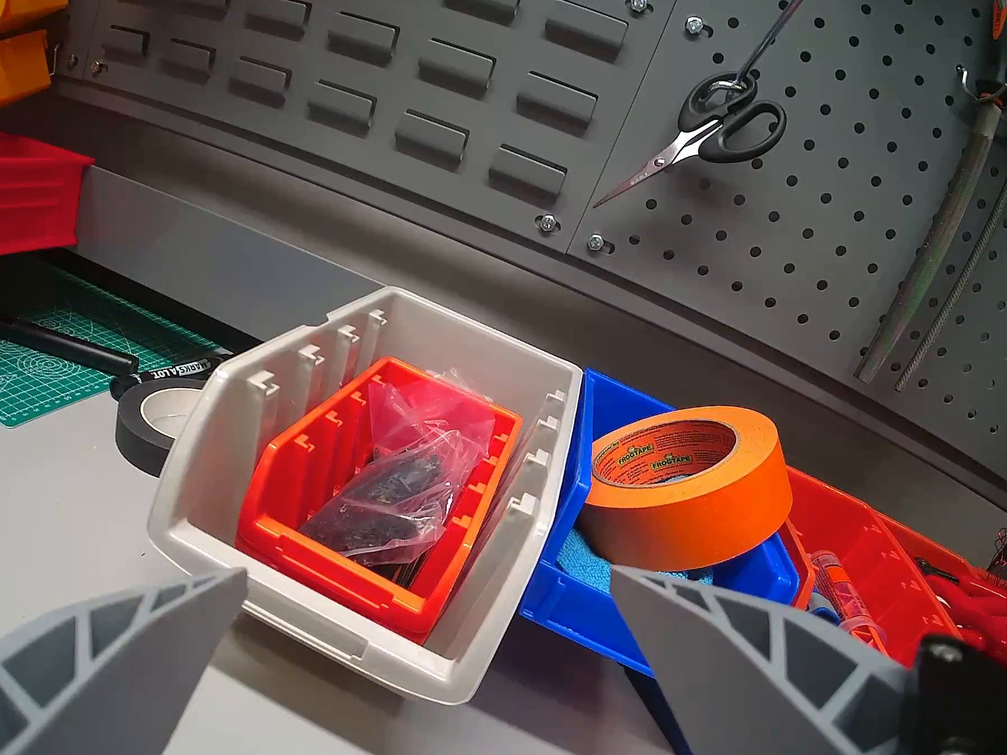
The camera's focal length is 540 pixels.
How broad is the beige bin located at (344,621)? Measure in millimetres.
approximately 149 millimetres
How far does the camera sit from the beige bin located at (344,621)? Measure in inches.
approximately 8.3 inches
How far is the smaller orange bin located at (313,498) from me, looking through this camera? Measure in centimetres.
approximately 28.5 centimetres
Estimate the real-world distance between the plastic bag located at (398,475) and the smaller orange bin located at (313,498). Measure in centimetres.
approximately 4.9 centimetres
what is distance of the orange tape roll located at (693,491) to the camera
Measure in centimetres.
approximately 23.7 centimetres
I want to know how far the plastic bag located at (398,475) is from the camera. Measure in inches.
approximately 12.0 inches
